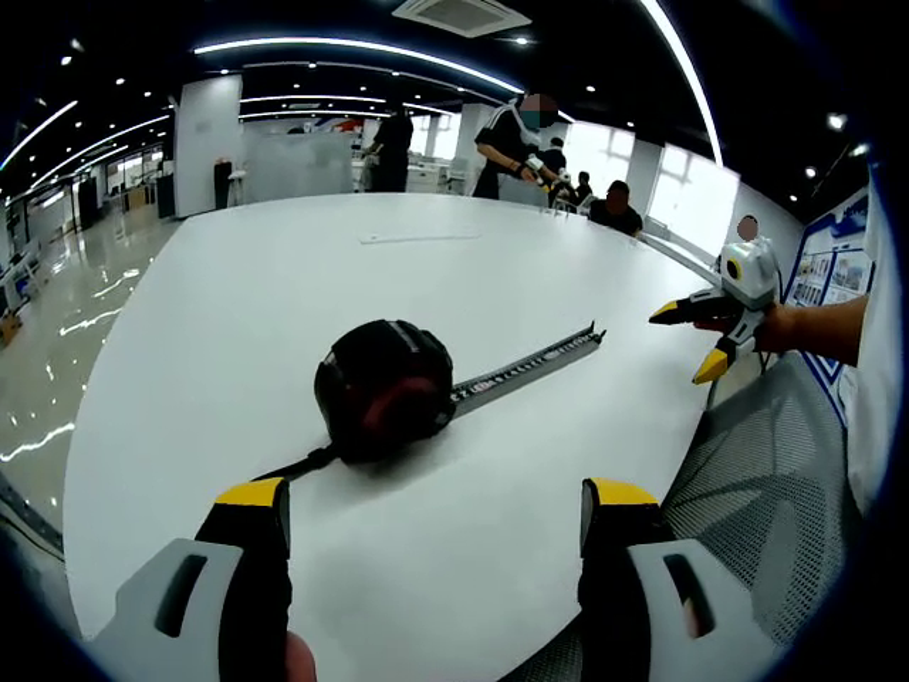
For a 4.8 centimetres opening, is the case narrow enough? True or false?
Answer: False
please estimate depth for the case
In cm, please. Roughly is fine.
Answer: 15 centimetres
what depth is the table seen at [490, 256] at
In cm, please. Roughly is fine.
Answer: 58 centimetres
What is the direct line distance between the table and the case seen at [385, 390] (cm)? Roughly is fine.
Answer: 48 centimetres
